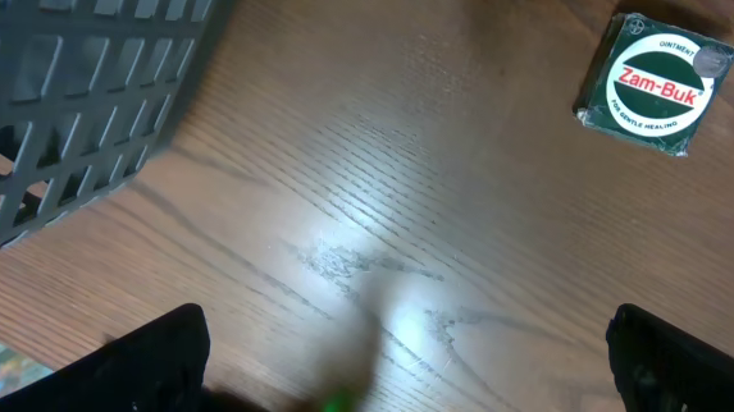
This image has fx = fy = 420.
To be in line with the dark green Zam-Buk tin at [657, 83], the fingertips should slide 5.5 inches to the right.
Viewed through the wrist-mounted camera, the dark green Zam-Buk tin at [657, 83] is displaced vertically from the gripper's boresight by 0.8 inches up.
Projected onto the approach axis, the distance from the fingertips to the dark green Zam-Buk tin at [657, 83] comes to 6.2 inches.
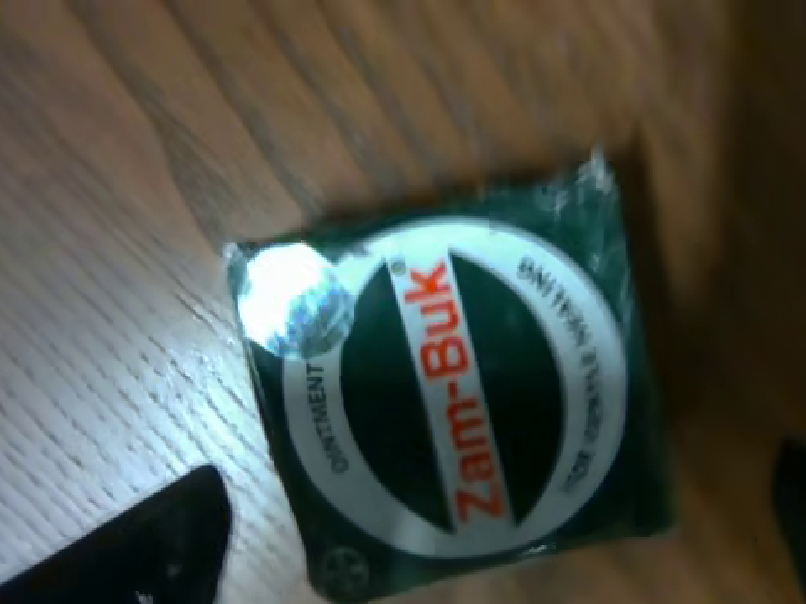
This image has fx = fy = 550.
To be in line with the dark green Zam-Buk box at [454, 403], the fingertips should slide 0.2 inches to the left.
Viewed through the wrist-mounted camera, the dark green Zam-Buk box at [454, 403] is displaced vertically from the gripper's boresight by 0.8 inches up.
